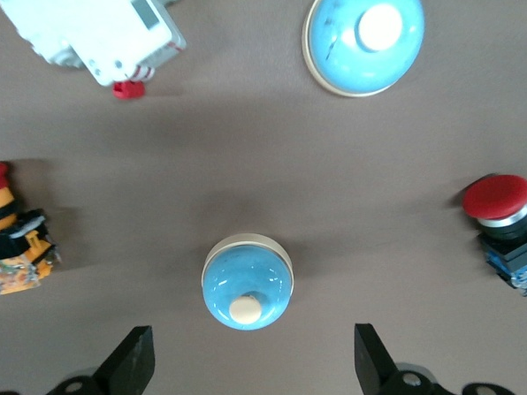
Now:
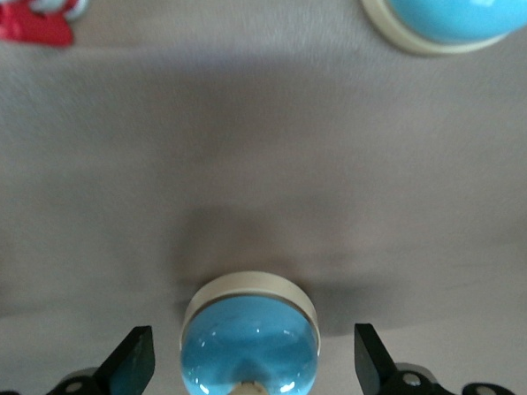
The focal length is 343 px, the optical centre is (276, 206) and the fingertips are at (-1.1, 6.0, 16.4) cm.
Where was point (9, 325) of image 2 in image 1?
[88, 272]
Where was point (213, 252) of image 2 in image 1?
[223, 219]
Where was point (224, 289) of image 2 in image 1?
[230, 242]
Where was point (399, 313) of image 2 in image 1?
[346, 262]
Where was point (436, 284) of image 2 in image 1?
[369, 241]
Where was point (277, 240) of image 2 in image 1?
[264, 211]
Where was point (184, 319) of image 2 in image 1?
[204, 265]
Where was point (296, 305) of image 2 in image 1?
[277, 252]
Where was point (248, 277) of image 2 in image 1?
[246, 235]
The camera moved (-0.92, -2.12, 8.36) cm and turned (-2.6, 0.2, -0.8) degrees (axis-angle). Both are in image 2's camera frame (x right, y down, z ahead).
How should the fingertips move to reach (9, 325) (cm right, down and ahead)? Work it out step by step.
In image 1: (88, 272)
Lens distortion: small
Corrected for the turn = (88, 272) rotated by (2.6, -0.2, 0.8) degrees = (87, 253)
Parallax in x = 87 − 9 = 78 px
Pixels from centre = 87 − 276 = -189 px
Depth = (focal length × move right − pixels from centre × move ahead) ÷ parallax = (343 × (-0.92) − (-189) × 8.36) ÷ 78 = (-315.56 − (-1580.04)) ÷ 78 = 1264.48 ÷ 78 = 16.2 cm
Right of the camera = (x − centre x) × depth ÷ focal length = (9 − 276) × 16.2 ÷ 343 = -12.6 cm
Down from the camera = (y − centre y) × depth ÷ focal length = (325 − 206) × 16.2 ÷ 343 = 5.6 cm
From the fingertips = (right, down, depth) − fingertips = (-12.6, 5.6, 16.2) − (-1.1, 6.0, 16.4) = (-11.5, -0.4, -0.2) cm
Between the fingers? no
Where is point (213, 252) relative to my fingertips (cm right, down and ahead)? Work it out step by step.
In image 1: (223, 219)
Lens distortion: small
Corrected for the turn = (223, 219) rotated by (2.6, -0.2, 0.8) degrees = (222, 203)
Parallax in y = 203 − 252 = -49 px
Pixels from centre = 203 − 206 = -3 px
Depth = (focal length × move down − pixels from centre × move ahead) ÷ parallax = (343 × (-2.12) − (-3) × 8.36) ÷ (-49) = (-727.16 − (-25.08)) ÷ (-49) = -702.08 ÷ (-49) = 14.3 cm
Right of the camera = (x − centre x) × depth ÷ focal length = (213 − 276) × 14.3 ÷ 343 = -2.6 cm
Down from the camera = (y − centre y) × depth ÷ focal length = (252 − 206) × 14.3 ÷ 343 = 1.9 cm
From the fingertips = (right, down, depth) − fingertips = (-2.6, 1.9, 14.3) − (-1.1, 6.0, 16.4) = (-1.5, -4.1, -2.1) cm
Between the fingers? no
